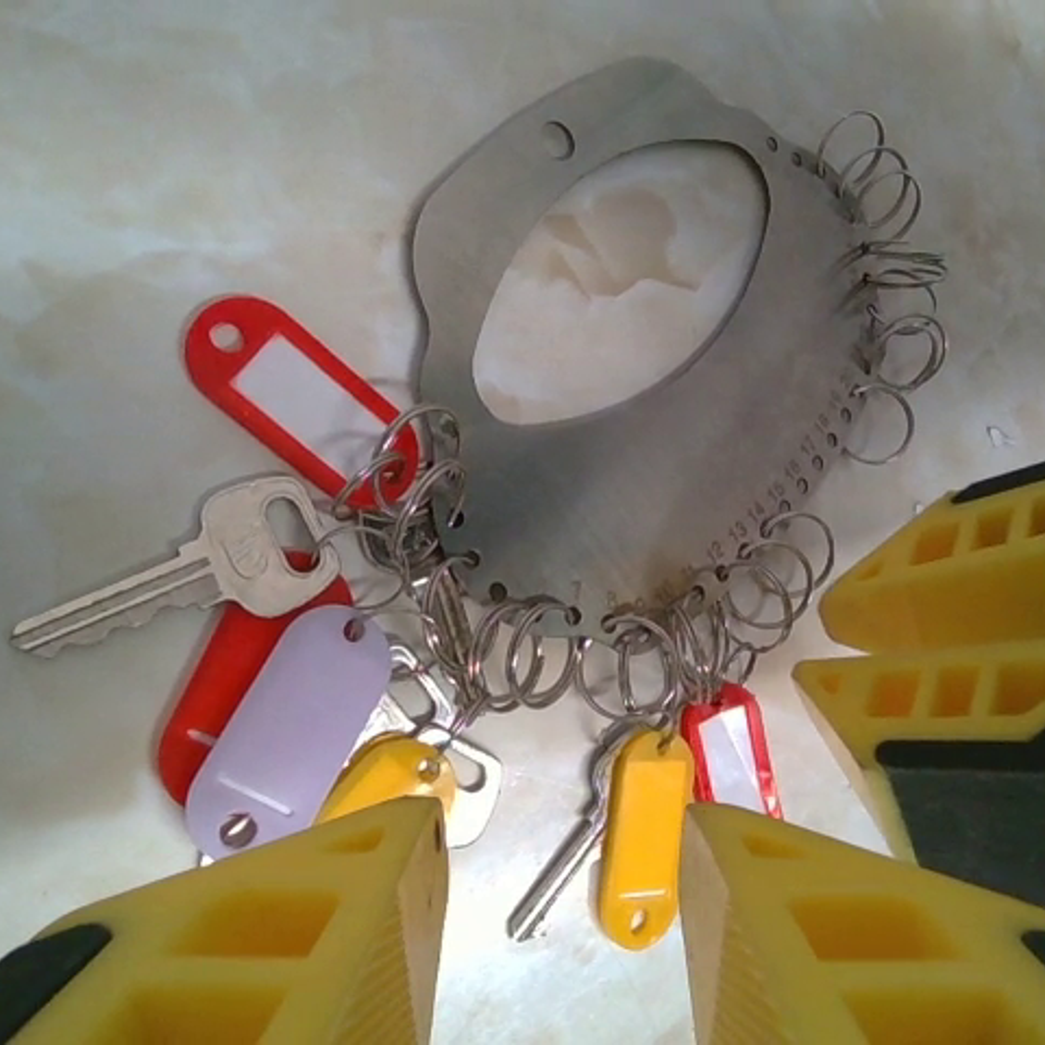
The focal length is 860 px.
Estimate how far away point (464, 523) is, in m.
0.180
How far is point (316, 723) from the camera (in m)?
0.158
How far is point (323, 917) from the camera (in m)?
0.072
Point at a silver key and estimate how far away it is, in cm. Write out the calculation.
Pixel: (236, 560)
Opposite edges: (47, 655), (319, 518)
Span in pixels = sqrt((319 - 47)^2 + (655 - 518)^2) = 305 px
True span ≈ 5.0 cm
Distance = focal length * true span / span in pixels = 860 * 5.0 / 305 = 14.1 cm
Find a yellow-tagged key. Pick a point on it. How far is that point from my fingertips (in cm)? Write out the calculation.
Where the fingertips would meet: pixel (565, 842), depth ≈ 9.4 cm
Yellow-tagged key: pixel (652, 778), depth ≈ 19.4 cm
Ahead = object depth - fingertip depth = 19.4 - 9.4 = 10.0 cm
Right of the fingertips ≈ 2.0 cm
Down from the fingertips ≈ 2.2 cm
Total distance = sqrt(ahead^2 + right^2 + down^2) = sqrt(10.0^2 + 2.0^2 + 2.2^2) = 10.4 cm
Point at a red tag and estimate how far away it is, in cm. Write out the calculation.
Pixel: (255, 364)
Opposite edges: (199, 315), (370, 458)
Span in pixels = sqrt((370 - 199)^2 + (458 - 315)^2) = 223 px
True span ≈ 4.0 cm
Distance = focal length * true span / span in pixels = 860 * 4.0 / 223 = 15.4 cm
